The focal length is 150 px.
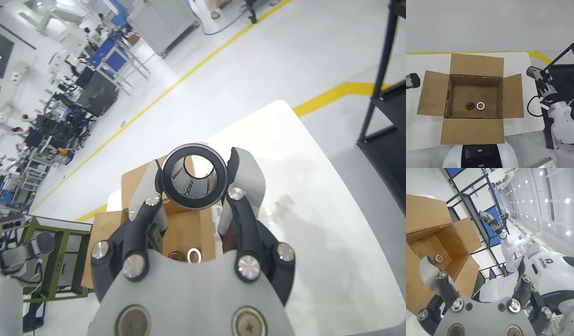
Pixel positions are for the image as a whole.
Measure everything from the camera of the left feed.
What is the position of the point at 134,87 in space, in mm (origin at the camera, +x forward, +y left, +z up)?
(3370, 1371, 1647)

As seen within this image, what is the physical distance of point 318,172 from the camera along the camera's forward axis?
35.6 centimetres

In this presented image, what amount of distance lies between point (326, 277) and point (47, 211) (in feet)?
17.492

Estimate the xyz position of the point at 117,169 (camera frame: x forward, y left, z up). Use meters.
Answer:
(2.327, 1.204, -0.131)

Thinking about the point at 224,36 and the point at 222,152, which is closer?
the point at 222,152

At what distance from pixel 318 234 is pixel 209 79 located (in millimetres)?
1952

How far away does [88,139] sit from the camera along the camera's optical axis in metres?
3.904

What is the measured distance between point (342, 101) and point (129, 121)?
2.915 meters

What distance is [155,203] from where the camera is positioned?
0.085 metres

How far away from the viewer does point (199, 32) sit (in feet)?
8.713

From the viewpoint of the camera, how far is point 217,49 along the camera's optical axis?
2.051 metres

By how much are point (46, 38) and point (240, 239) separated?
699.0cm

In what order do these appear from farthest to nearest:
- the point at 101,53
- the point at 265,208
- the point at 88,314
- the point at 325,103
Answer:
the point at 101,53
the point at 88,314
the point at 325,103
the point at 265,208

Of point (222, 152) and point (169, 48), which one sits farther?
point (169, 48)

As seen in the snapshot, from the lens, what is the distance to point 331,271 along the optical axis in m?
0.277

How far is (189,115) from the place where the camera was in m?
1.821

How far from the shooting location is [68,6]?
3748 mm

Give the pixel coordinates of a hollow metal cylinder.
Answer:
(194, 178)
